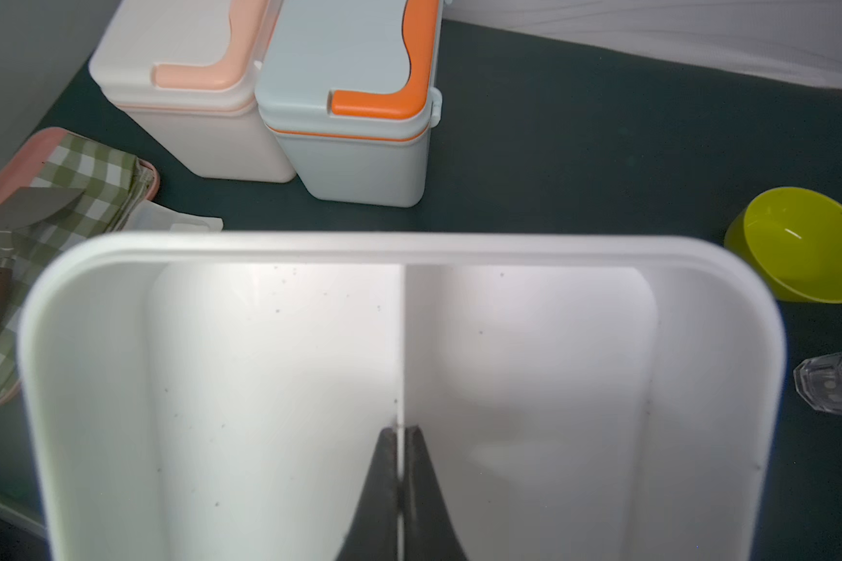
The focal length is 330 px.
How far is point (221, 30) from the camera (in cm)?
30.4
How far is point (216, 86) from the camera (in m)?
0.29
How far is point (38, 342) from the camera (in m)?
0.07
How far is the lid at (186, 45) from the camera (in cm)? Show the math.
Actual size ≈ 15.9 cm
Edges: (100, 45), (265, 45)
Apparent size = 265 - 100 = 165 px
Depth = focal length × actual size / apparent size = 330 × 15.9 / 165 = 31.8 cm
